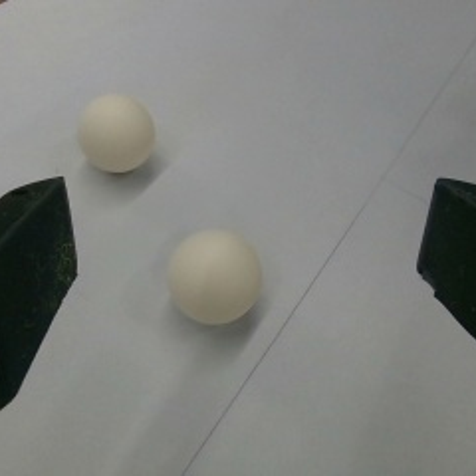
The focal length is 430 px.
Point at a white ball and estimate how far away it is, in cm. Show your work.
Pixel: (215, 266)
Endpoints: (215, 231), (215, 324)
Apparent size = 324 − 231 = 93 px
Actual size ≈ 3.8 cm
Depth = focal length × actual size / apparent size = 430 × 3.8 / 93 = 17.6 cm
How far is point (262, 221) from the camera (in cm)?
22.7
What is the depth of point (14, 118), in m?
0.254
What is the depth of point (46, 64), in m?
0.283
